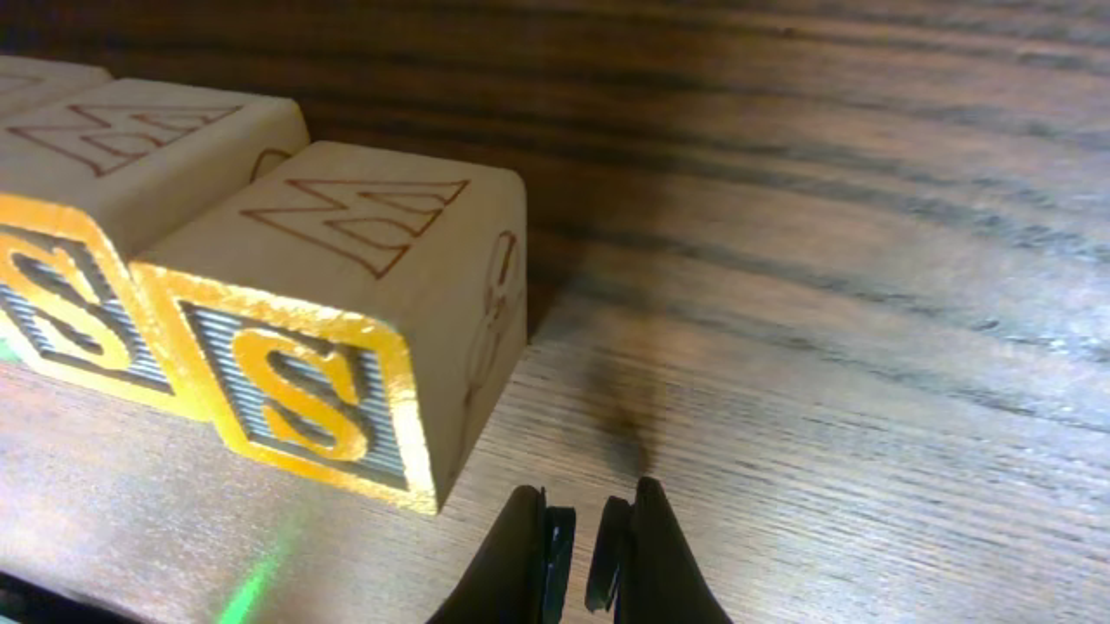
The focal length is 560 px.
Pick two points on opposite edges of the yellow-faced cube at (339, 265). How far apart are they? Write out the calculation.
Physical span ≈ 4.2 cm
Endpoints: (278, 466), (375, 149)
Span in pixels = sqrt((375 - 278)^2 + (466 - 149)^2) = 332 px
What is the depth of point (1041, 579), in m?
0.086
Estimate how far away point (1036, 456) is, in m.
0.073
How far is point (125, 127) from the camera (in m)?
0.066
